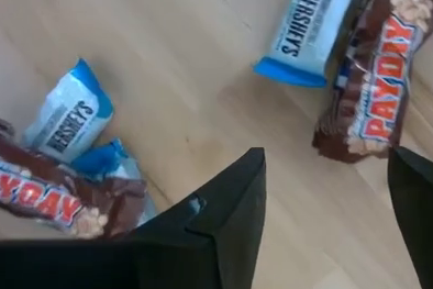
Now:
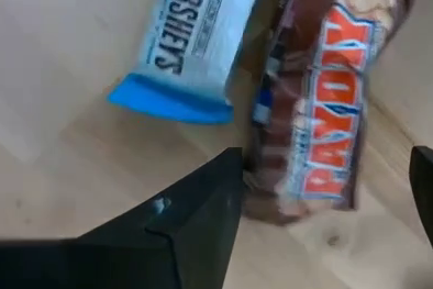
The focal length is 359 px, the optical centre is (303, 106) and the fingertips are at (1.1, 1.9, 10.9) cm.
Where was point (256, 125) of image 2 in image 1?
[337, 89]
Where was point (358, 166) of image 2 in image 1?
[403, 118]
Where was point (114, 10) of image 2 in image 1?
[254, 17]
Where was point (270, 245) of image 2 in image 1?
[342, 179]
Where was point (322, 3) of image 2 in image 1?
[383, 14]
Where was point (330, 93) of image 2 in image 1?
[385, 70]
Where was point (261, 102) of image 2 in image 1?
[341, 74]
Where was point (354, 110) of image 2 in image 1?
[400, 82]
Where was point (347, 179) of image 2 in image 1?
[393, 129]
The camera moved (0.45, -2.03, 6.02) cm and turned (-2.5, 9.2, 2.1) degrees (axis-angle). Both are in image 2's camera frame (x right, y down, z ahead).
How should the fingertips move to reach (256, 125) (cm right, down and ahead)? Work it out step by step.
Match in image 1: (337, 89)
Lens distortion: small
Corrected for the turn = (337, 89) rotated by (2.5, -9.2, -2.1) degrees = (278, 73)
Parallax in y = 73 - 125 = -52 px
Pixels from centre = 73 - 106 = -33 px
Depth = (focal length × move down - pixels from centre × move ahead) / parallax = (359 × (-2.03) - (-33) × 6.02) / (-52) = (-728.77 - (-198.66)) / (-52) = -530.11 / (-52) = 10.2 cm
Right of the camera = (x - centre x) × depth / focal length = (256 - 303) × 10.2 / 359 = -1.3 cm
Down from the camera = (y - centre y) × depth / focal length = (125 - 106) × 10.2 / 359 = 0.5 cm
From the fingertips = (right, down, depth) - fingertips = (-1.3, 0.5, 10.2) - (1.1, 1.9, 10.9) = (-2.4, -1.4, -0.7) cm
If I closed now, would that point be between the fingertips? maybe
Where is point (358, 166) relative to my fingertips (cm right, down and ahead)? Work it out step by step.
Match in image 1: (403, 118)
Lens distortion: small
Corrected for the turn = (403, 118) rotated by (2.5, -9.2, -2.1) degrees = (343, 100)
Parallax in y = 100 - 166 = -66 px
Pixels from centre = 100 - 106 = -6 px
Depth = (focal length × move down - pixels from centre × move ahead) / parallax = (359 × (-2.03) - (-6) × 6.02) / (-66) = (-728.77 - (-36.12)) / (-66) = -692.65 / (-66) = 10.5 cm
Right of the camera = (x - centre x) × depth / focal length = (358 - 303) × 10.5 / 359 = 1.6 cm
Down from the camera = (y - centre y) × depth / focal length = (166 - 106) × 10.5 / 359 = 1.8 cm
From the fingertips = (right, down, depth) - fingertips = (1.6, 1.8, 10.5) - (1.1, 1.9, 10.9) = (0.5, -0.1, -0.4) cm
If I closed now, would that point be between the fingertips? yes
